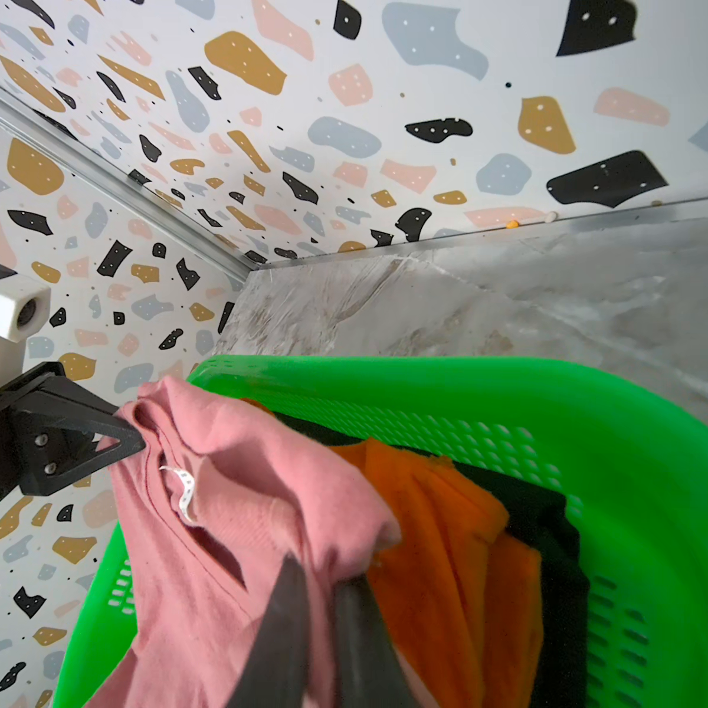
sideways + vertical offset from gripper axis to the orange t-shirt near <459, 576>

48 mm right and 42 mm down

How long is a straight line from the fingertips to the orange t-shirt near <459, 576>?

71 mm

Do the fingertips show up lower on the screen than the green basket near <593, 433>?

Yes

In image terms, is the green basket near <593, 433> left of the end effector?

No

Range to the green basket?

108 mm

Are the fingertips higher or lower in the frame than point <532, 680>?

Higher

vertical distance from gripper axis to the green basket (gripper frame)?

21 mm up

